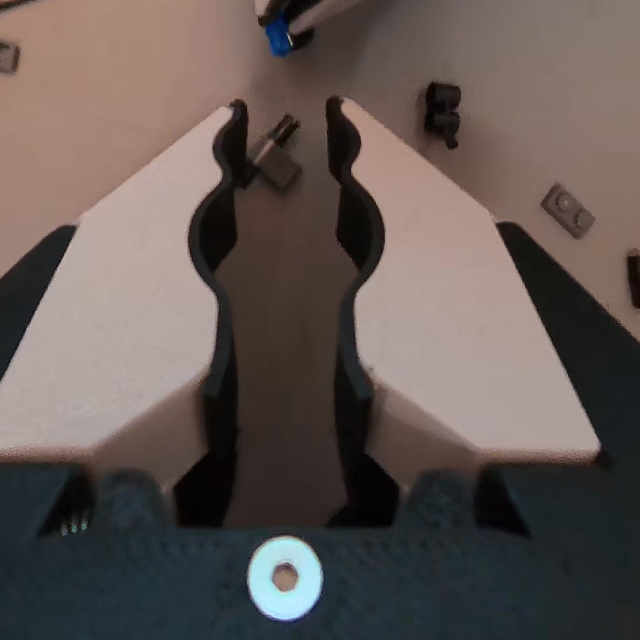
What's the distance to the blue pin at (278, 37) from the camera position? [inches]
Around 5.1 in.
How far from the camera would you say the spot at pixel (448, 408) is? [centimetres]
Around 7.2 cm.
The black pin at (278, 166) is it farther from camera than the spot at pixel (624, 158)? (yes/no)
No.
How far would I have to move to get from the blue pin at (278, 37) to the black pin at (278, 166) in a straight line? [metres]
Around 0.038 m.
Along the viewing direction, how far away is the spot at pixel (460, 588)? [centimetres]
Around 5.7 cm.
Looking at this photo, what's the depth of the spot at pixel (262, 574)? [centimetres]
Around 5.8 cm.
